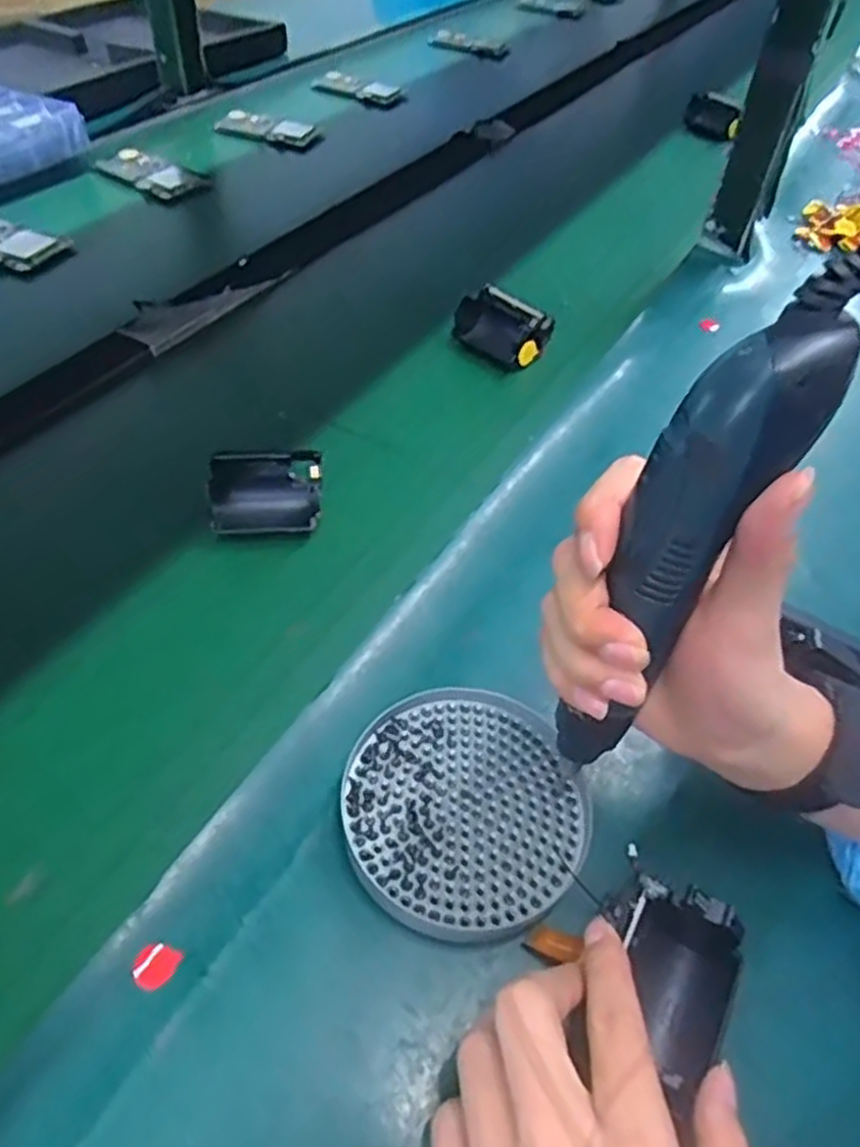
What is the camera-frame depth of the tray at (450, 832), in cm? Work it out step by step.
Opposite edges: (464, 689), (464, 944)
True span across the line of sight ~ 12.1 cm
Span in pixels = 944 - 689 = 255 px
Focal length ~ 770 px
Distance = focal length * true span / span in pixels = 770 * 12.1 / 255 = 36.5 cm
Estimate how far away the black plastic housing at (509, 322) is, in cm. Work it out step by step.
Opposite edges: (458, 306), (543, 352)
True span across the line of sight ~ 8.0 cm
Span in pixels = sqrt((543 - 458)**2 + (352 - 306)**2) = 97 px
Distance = focal length * true span / span in pixels = 770 * 8.0 / 97 = 63.5 cm
